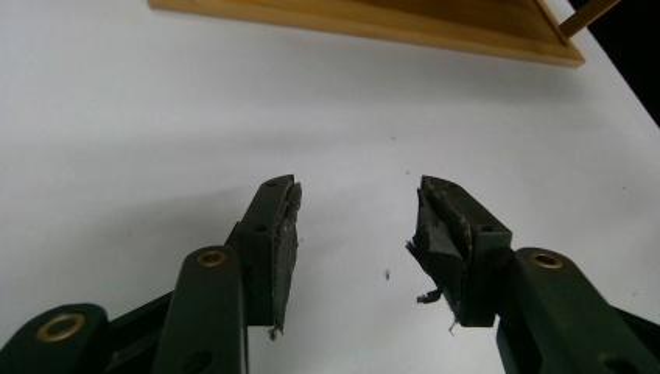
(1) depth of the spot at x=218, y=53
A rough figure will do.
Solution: Approximately 17 cm.
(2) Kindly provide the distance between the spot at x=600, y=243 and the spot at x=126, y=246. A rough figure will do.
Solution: Approximately 32 cm.
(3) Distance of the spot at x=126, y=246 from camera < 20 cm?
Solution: Yes.
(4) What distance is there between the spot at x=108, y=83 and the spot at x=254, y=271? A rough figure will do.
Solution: Approximately 12 cm.
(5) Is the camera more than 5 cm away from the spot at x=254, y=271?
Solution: Yes.
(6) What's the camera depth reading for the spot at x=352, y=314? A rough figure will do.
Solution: Approximately 15 cm.
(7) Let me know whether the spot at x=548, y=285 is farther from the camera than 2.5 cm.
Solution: Yes.
